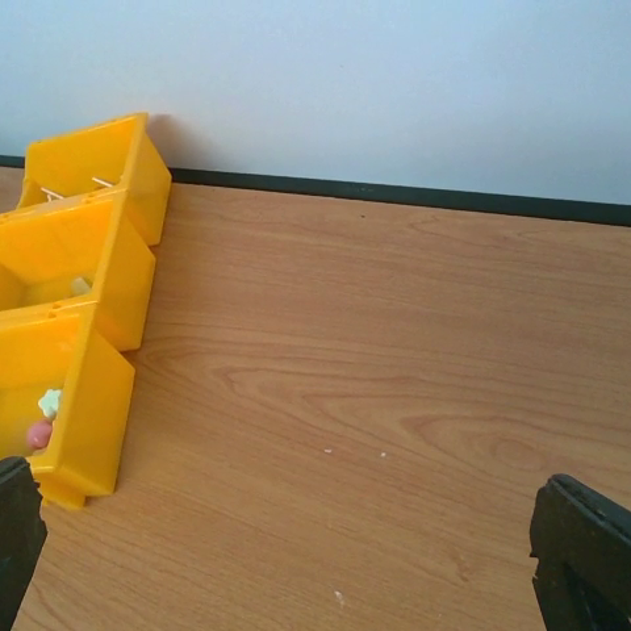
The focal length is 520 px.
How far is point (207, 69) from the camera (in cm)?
45.6
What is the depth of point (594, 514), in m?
0.08
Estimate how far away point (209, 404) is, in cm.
37.8
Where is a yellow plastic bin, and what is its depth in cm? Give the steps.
Position in the image: (107, 158)
Edges: (27, 157), (170, 183)
Size in pixels = √((170 − 27)² + (183 − 157)²) = 145 px
Physical size ≈ 15.7 cm
Distance from the camera = focal length × physical size / size in pixels = 520 × 15.7 / 145 = 56.3 cm
